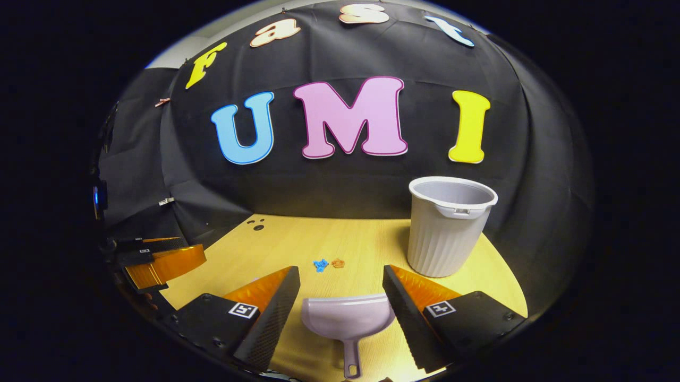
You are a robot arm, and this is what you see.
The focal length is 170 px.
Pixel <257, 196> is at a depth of 66.3cm.
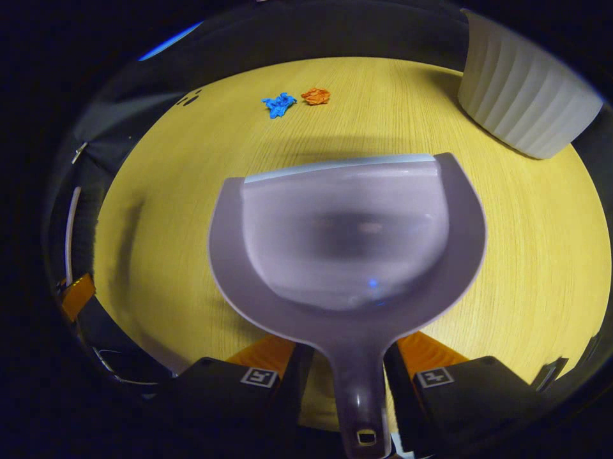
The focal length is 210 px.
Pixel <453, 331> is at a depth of 9.9cm.
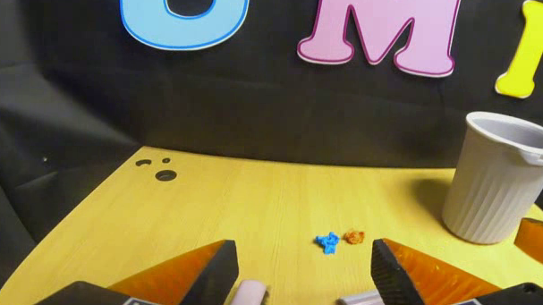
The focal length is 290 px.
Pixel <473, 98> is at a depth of 53.7cm.
